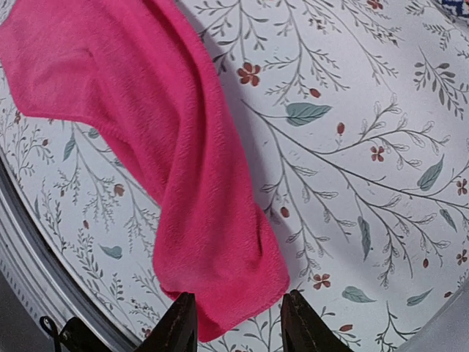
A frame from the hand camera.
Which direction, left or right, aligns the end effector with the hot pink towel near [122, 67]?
left

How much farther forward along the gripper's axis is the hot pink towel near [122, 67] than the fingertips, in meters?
0.131

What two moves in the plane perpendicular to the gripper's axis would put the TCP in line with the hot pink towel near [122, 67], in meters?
left by 0.091, up by 0.090

